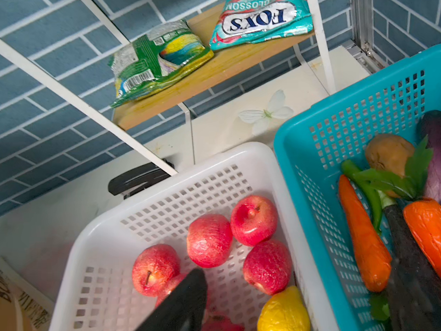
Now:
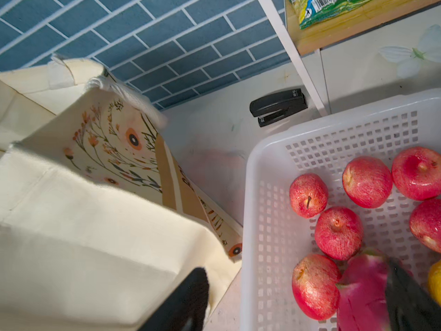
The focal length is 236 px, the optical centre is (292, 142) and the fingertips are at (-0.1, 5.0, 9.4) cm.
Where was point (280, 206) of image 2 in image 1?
[120, 291]
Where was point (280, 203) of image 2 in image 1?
[120, 288]
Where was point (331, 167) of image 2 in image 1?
[183, 232]
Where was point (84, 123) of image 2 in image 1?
out of view
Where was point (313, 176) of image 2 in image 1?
[157, 246]
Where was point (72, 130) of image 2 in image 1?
out of view
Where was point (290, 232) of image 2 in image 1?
[132, 319]
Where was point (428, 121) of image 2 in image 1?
[250, 171]
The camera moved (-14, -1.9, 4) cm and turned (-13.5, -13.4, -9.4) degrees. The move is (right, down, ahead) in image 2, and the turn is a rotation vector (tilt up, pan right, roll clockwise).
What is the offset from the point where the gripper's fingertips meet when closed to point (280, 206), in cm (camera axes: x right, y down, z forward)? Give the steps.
Same point in image 1: (120, 291)
Lens distortion: small
Without the rotation = (120, 291) rotated by (13.5, 13.4, 9.4) degrees = (191, 190)
Shift in x = 191 - 280 = -89 px
Pixels from centre = 191 - 292 = -101 px
Depth = (focal length · move right - pixels from centre · move ahead) / shift = (236 · (-14) - (-101) · 4) / (-89) = (-3304 - (-404)) / (-89) = -2900 / (-89) = 32.6 cm
Right of the camera ≈ -1.6 cm
Down from the camera ≈ 8.3 cm
From the fingertips = (right, down, depth) - fingertips = (-1.6, 8.3, 32.6) - (-0.1, 5.0, 9.4) = (-1.5, 3.3, 23.2) cm
Is that point where the fingertips would close? no
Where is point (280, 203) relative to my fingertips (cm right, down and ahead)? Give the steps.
Same point in image 1: (120, 288)
Lens distortion: small
Without the rotation = (120, 288) rotated by (13.5, 13.4, 9.4) degrees = (191, 188)
Shift in x = 191 - 280 = -89 px
Pixels from centre = 191 - 292 = -101 px
Depth = (focal length · move right - pixels from centre · move ahead) / shift = (236 · (-14) - (-101) · 4) / (-89) = (-3304 - (-404)) / (-89) = -2900 / (-89) = 32.6 cm
Right of the camera ≈ -1.7 cm
Down from the camera ≈ 7.9 cm
From the fingertips = (right, down, depth) - fingertips = (-1.7, 7.9, 32.6) - (-0.1, 5.0, 9.4) = (-1.6, 2.9, 23.2) cm
Is that point where the fingertips would close? no
